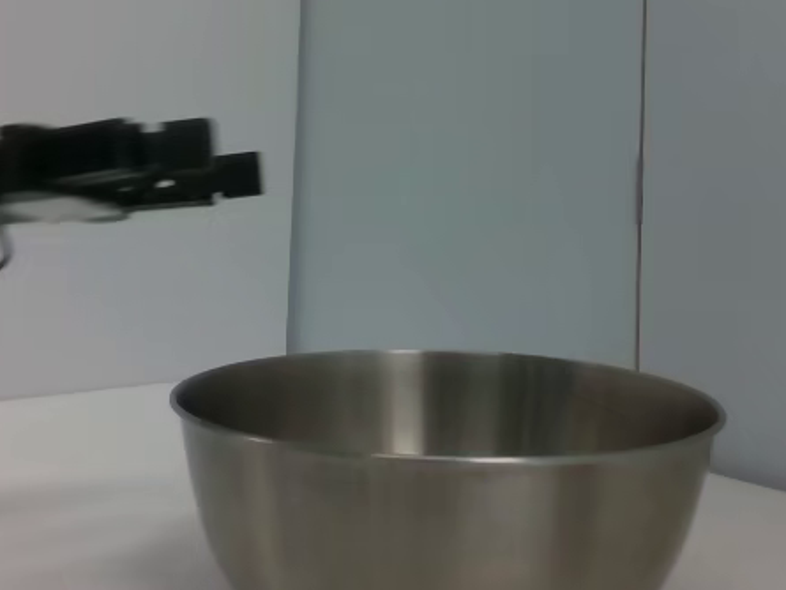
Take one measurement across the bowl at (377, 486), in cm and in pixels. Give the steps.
True span ~ 18.3 cm
Opposite edges: (193, 485), (700, 485)
Span in pixels = 700 - 193 = 507 px
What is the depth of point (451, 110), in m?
0.88
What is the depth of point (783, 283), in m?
0.65
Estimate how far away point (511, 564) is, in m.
0.34
